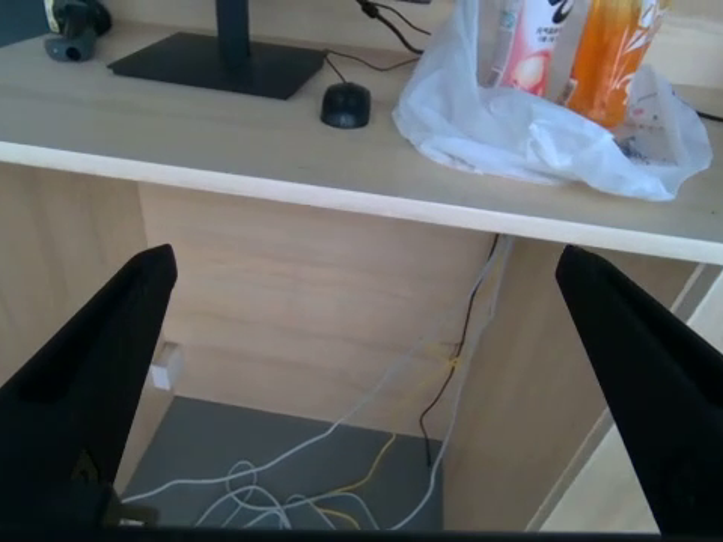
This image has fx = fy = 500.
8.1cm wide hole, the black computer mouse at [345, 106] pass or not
Yes
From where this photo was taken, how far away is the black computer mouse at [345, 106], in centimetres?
Approx. 51.5cm
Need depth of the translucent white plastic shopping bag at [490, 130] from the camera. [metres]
Approx. 0.428m
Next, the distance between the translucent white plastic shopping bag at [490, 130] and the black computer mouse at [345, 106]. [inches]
Approx. 6.3in
